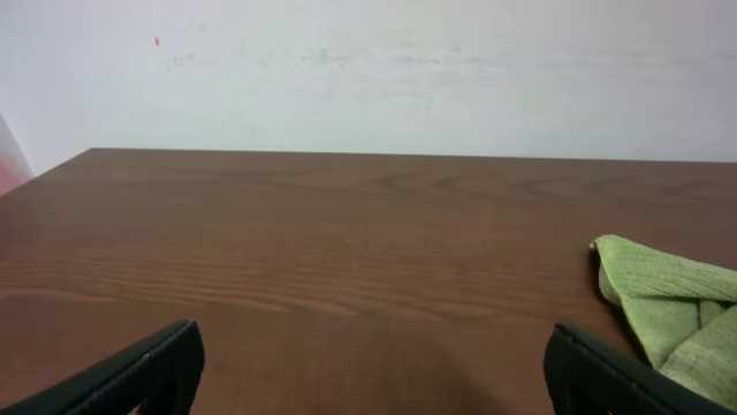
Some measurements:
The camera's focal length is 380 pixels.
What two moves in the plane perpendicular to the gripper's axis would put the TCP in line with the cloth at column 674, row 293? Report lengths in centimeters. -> Right by 27.6 cm; down by 14.5 cm.
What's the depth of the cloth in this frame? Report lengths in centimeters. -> 33.6 cm.
